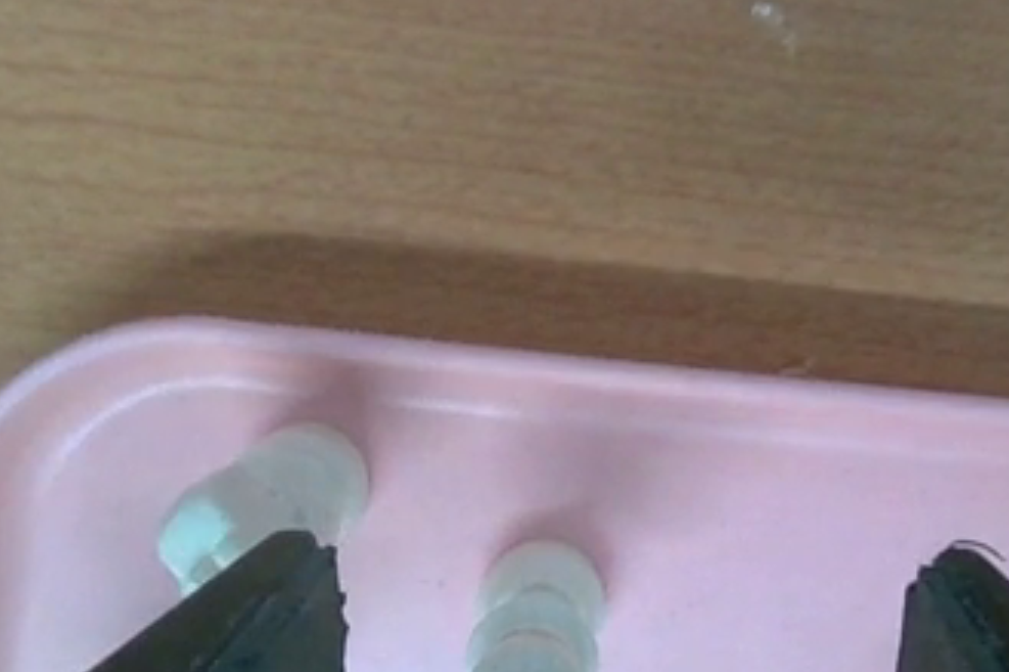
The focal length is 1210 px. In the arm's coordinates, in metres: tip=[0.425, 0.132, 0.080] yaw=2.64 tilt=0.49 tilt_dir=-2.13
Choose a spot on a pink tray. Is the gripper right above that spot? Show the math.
Pink tray: at (759, 517)
Going straight down, the gripper lands at: (621, 459)
Error right in the picture ~ 0.018 m
Error up in the picture ~ -0.008 m
Picture right, in the arm's axes = (cos(yaw), sin(yaw)) = (cos(2.64), sin(2.64)) = (-0.877, 0.481)
Picture up, in the arm's axes = (-sin(yaw), cos(yaw)) = (-0.481, -0.877)
Move = error right * picture right + error up * picture up = 0.018 * (-0.877, 0.481) + (-0.008) * (-0.481, -0.877) = (-0.012, 0.016) m
New position = tip + move = (0.425, 0.132) + (-0.012, 0.016) = (0.413, 0.148) m
Length of the move = sqrt((-0.012)**2 + 0.016**2) = 0.02000 m
Lined up (within 0.02 m)? 0.02000 >= 0.02, so no
